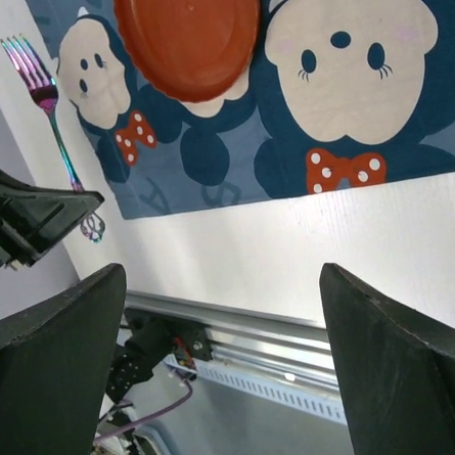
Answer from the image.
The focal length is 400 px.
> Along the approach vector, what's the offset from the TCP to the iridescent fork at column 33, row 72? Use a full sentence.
Measured along the approach axis, the fingertips are short of the iridescent fork at column 33, row 72 by 25.5 cm.
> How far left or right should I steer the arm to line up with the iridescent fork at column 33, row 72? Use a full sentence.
Taken left-right from the claw, the iridescent fork at column 33, row 72 is located 17.9 cm left.
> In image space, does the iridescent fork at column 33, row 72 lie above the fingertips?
Yes.
